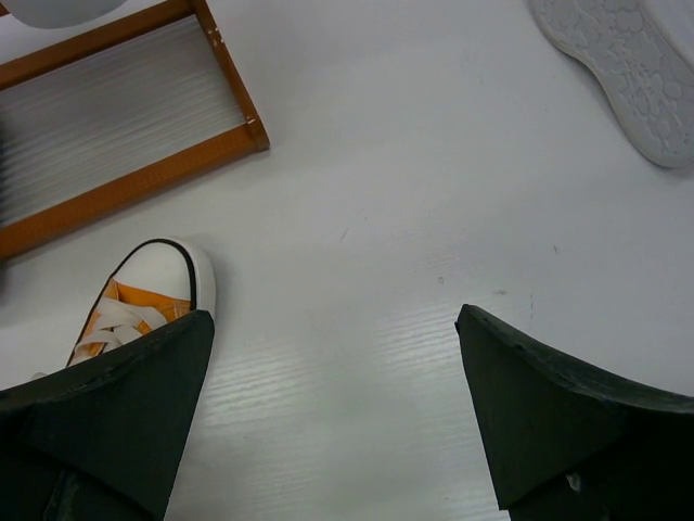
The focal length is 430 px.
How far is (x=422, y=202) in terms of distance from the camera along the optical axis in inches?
13.52

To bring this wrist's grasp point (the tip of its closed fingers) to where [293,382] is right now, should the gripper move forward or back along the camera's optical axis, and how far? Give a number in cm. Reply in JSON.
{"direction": "forward", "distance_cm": 15.4}

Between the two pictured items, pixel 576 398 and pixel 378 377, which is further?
pixel 378 377

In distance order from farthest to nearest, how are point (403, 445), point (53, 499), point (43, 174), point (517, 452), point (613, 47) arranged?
point (43, 174) > point (613, 47) > point (403, 445) > point (517, 452) > point (53, 499)

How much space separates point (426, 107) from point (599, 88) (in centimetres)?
15.1

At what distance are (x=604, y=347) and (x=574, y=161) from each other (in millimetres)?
151

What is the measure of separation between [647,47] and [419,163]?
0.600 ft

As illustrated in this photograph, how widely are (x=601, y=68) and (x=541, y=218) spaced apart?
13.9 centimetres

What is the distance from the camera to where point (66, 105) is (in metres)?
0.390

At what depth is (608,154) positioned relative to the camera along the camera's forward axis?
0.348m

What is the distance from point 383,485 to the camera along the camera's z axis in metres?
0.278

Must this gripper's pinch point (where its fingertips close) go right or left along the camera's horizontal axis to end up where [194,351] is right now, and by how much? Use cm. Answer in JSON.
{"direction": "left", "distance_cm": 4.3}

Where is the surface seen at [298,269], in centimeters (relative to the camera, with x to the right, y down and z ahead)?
(-3.9, 0.5, 33.0)

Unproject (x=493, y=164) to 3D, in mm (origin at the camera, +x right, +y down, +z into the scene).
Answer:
(119, -81, 351)

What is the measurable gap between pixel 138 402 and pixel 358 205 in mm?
266

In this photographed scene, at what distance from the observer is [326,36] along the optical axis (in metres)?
0.405

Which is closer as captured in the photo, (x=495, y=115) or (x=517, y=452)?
(x=517, y=452)

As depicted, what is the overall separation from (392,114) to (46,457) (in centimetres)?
35.5

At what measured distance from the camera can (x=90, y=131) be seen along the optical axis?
1.245ft

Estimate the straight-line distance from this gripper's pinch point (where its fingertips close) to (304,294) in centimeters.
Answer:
17.7

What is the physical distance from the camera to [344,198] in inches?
13.71

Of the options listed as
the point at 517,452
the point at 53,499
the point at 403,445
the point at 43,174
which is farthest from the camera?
the point at 43,174

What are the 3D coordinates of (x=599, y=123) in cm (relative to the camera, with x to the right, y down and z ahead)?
(21.1, -11.8, 35.8)

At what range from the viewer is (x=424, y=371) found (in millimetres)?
301

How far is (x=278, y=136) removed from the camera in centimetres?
37.1

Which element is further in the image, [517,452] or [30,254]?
[30,254]

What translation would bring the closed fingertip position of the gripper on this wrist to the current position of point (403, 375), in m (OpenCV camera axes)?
(0.044, 0.059, 0.151)
